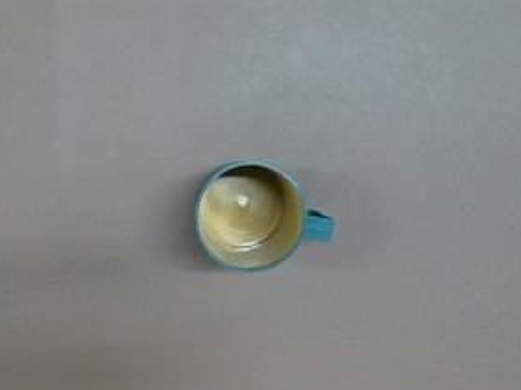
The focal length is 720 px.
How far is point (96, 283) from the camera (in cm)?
64.0
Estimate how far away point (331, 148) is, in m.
0.608
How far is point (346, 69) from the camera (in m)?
0.594
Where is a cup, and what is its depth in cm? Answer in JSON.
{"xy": [252, 215], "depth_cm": 61.3}
